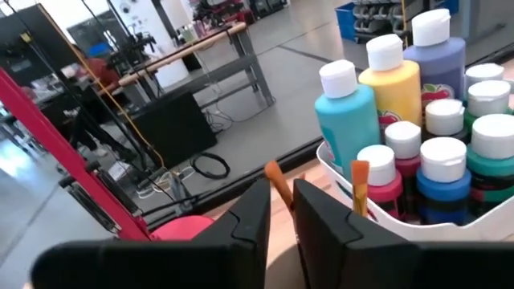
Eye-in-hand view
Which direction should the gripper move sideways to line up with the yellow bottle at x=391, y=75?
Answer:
right
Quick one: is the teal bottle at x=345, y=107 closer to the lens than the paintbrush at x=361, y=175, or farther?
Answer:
farther
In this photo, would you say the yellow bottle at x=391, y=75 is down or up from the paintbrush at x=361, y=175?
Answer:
up
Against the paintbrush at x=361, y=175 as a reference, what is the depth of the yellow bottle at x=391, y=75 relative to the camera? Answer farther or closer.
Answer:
farther
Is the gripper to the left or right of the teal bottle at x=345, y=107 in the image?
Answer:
left
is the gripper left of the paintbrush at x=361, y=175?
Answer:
yep
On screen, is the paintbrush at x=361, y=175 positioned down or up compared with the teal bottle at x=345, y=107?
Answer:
down
